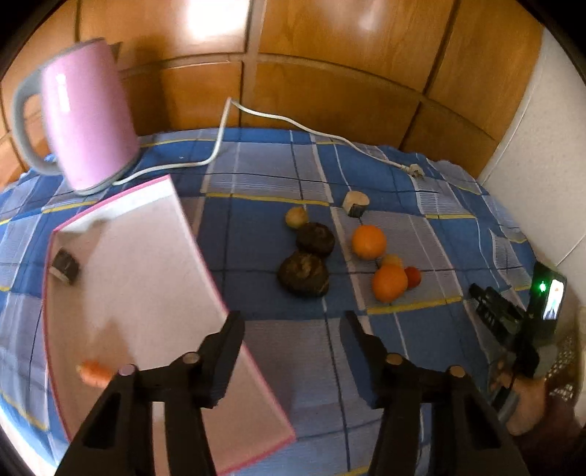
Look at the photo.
How far away from the viewer does point (142, 308) sit?
6.8 inches
camera to the pink-edged white board at (146, 278) distance pls
Write 'not visible' for anything that's not in the picture.
7.5 inches
Find a blue checked cloth and give the pixel. Write 'not visible' for anything that's not in the picture.
(278, 176)
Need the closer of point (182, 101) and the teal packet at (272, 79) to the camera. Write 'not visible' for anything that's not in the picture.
not visible
how far is point (271, 284) from point (199, 236) in real life
3.8 inches
